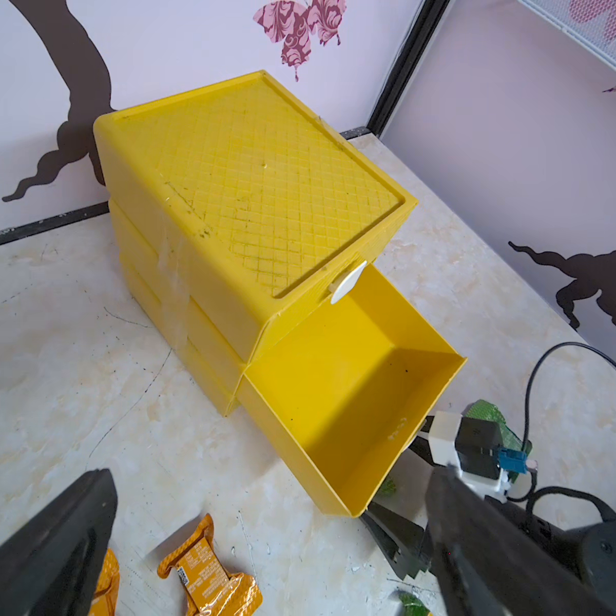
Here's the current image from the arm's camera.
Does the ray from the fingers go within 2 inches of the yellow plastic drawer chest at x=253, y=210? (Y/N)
Y
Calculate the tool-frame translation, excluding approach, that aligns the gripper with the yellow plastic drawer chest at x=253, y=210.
left by 0.2 inches and up by 1.0 inches
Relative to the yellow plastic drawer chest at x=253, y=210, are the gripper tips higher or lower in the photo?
lower
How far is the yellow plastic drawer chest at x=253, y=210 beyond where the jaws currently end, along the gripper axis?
approx. 7.4 inches
